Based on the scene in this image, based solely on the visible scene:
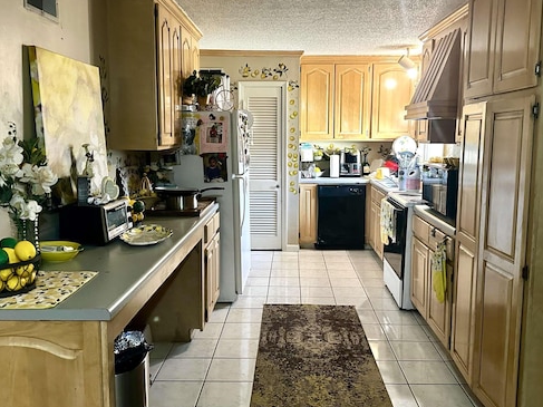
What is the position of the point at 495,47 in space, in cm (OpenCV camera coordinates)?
(110, -77, 226)

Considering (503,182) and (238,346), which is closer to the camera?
(503,182)

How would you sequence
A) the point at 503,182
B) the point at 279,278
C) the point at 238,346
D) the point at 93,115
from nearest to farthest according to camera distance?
the point at 503,182, the point at 93,115, the point at 238,346, the point at 279,278

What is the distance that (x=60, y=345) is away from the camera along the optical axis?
153cm

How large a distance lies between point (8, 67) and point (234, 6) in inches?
71.4

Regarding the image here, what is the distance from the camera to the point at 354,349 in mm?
3269

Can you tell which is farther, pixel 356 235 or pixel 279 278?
pixel 356 235

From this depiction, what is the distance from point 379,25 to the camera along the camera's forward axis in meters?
3.94

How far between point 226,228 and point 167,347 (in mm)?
1127

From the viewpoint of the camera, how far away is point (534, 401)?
204 cm

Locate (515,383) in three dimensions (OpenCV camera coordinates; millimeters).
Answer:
(1086, 797, 2088)

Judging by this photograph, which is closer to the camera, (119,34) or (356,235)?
(119,34)

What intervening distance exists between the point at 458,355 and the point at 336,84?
12.6 ft

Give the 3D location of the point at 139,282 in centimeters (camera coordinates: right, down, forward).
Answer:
(-50, 30, 182)

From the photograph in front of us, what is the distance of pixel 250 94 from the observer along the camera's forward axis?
5.62 meters

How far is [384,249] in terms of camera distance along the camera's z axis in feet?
15.1

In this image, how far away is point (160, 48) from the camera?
10.3 feet

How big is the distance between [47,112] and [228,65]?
359cm

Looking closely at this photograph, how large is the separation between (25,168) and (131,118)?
131cm

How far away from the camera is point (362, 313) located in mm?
3916

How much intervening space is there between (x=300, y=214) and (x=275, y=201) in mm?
377

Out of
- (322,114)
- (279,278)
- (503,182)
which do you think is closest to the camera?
(503,182)

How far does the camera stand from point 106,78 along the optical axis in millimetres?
3050
